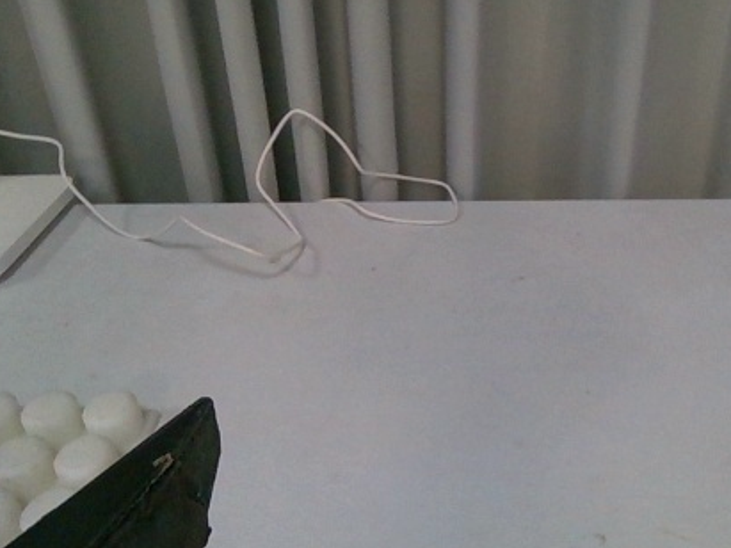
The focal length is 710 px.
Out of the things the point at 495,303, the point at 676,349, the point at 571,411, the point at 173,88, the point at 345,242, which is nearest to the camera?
the point at 571,411

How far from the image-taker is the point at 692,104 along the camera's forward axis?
0.58 m

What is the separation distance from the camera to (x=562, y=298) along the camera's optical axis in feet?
1.52

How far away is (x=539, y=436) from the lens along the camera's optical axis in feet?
1.18

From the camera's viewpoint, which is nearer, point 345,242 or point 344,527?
point 344,527

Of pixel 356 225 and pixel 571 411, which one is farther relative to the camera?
pixel 356 225

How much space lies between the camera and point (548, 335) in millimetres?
430

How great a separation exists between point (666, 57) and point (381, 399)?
38.3 cm

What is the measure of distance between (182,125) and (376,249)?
21.5cm

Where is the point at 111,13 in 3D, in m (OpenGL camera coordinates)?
(-0.206, 0.213, -0.593)

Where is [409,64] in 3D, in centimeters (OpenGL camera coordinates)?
(3.7, 17.2, -57.9)

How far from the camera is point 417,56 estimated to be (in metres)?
0.57

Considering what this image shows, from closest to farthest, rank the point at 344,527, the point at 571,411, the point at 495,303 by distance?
the point at 344,527
the point at 571,411
the point at 495,303

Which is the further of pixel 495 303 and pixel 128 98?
pixel 128 98

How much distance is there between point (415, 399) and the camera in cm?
39.1

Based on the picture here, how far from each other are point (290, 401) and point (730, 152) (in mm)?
458

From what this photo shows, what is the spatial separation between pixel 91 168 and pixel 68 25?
0.396ft

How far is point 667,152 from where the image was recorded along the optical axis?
0.61 meters

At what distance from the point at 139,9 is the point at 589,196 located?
1.347 ft

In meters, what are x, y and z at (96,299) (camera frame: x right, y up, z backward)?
(-0.180, -0.017, -0.498)

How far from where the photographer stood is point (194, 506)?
0.307 ft

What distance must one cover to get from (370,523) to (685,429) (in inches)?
6.68

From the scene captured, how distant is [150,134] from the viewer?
0.65 meters
